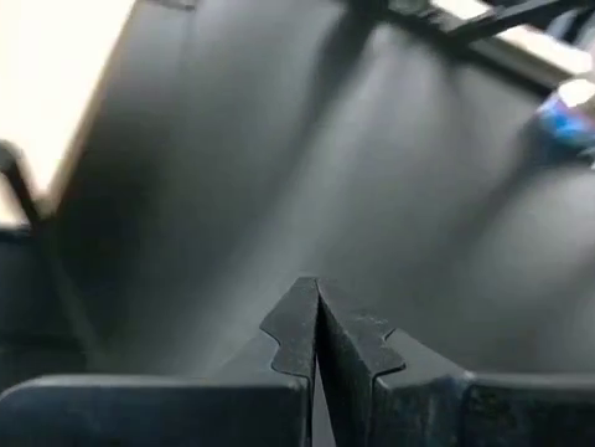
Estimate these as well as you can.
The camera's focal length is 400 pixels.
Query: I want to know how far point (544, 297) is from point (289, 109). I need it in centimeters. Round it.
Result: Just about 31 centimeters.
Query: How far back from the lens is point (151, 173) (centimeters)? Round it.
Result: Maybe 33 centimeters.
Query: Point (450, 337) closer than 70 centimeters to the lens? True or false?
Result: True
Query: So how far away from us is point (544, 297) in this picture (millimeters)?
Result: 382 millimeters from the camera.
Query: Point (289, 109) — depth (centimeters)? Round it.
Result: Approximately 42 centimeters.
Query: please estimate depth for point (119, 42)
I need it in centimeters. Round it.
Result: Estimated at 20 centimeters.
